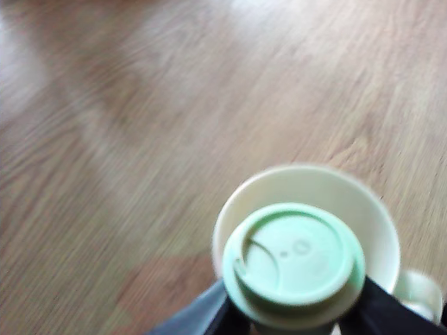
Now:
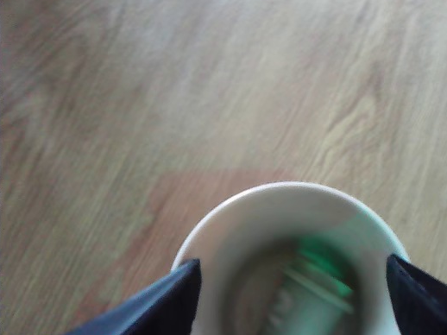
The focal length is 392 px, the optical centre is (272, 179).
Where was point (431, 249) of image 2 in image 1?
[408, 255]
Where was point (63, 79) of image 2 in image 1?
[118, 101]
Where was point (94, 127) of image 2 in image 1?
[140, 138]
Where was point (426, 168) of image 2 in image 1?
[406, 194]
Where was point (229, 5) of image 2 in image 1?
[255, 62]
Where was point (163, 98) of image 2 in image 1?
[198, 123]
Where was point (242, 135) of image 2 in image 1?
[260, 156]
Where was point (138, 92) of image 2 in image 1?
[178, 117]
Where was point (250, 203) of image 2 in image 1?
[276, 179]
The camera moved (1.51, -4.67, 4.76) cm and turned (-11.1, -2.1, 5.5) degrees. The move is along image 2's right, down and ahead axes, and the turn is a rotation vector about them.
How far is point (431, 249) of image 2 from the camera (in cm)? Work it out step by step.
Match in image 1: (408, 255)
Lens distortion: small
Corrected for the turn = (408, 255) rotated by (11.1, 2.1, -5.5) degrees = (425, 165)
Shift in y = 165 - 249 = -84 px
Pixels from centre = 165 - 179 = -14 px
Depth = (focal length × move down - pixels from centre × move ahead) / shift = (392 × (-4.67) - (-14) × 4.76) / (-84) = (-1830.64 - (-66.64)) / (-84) = -1764 / (-84) = 21.0 cm
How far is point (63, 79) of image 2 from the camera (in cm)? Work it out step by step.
Match in image 1: (118, 101)
Lens distortion: small
Corrected for the turn = (118, 101) rotated by (11.1, 2.1, -5.5) degrees = (116, 35)
Shift in x = 116 - 63 = 53 px
Pixels from centre = 116 - 272 = -156 px
Depth = (focal length × move right - pixels from centre × move ahead) / shift = (392 × 1.51 - (-156) × 4.76) / 53 = (591.92 - (-742.56)) / 53 = 1334.48 / 53 = 25.2 cm
